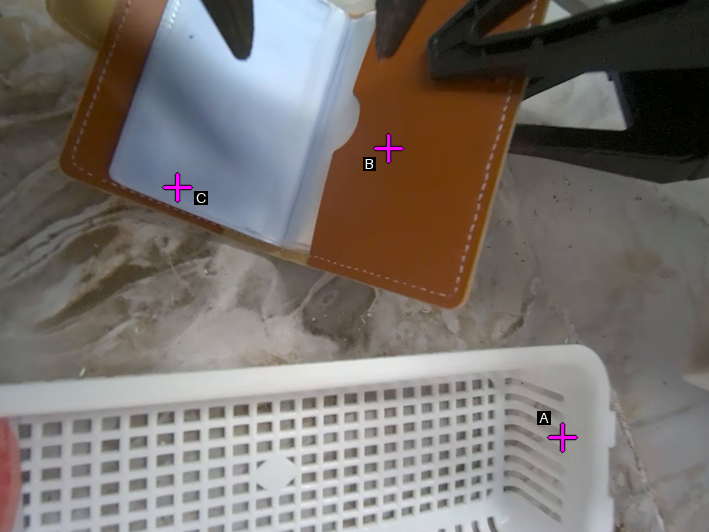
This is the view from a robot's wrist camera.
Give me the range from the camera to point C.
0.13 m

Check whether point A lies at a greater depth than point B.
yes

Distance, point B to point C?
0.07 m

